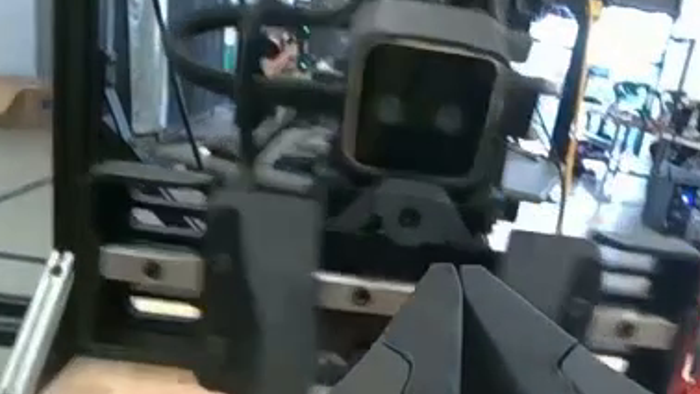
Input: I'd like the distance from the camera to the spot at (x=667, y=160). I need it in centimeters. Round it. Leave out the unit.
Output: 477
